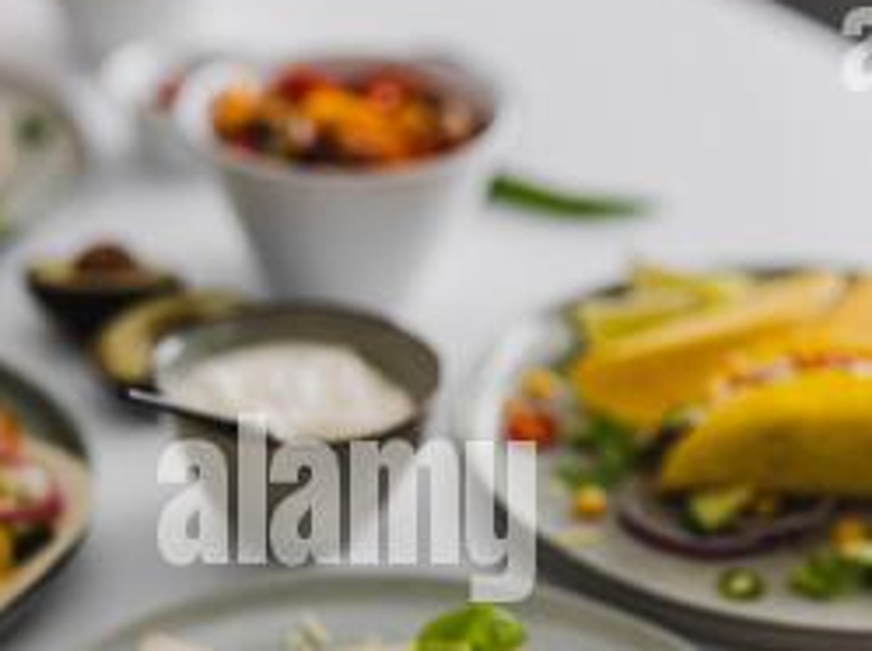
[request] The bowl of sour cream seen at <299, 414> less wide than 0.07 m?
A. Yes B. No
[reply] B
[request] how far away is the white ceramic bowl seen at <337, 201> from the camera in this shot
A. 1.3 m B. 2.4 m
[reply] A
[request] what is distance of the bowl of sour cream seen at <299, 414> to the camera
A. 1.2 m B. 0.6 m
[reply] A
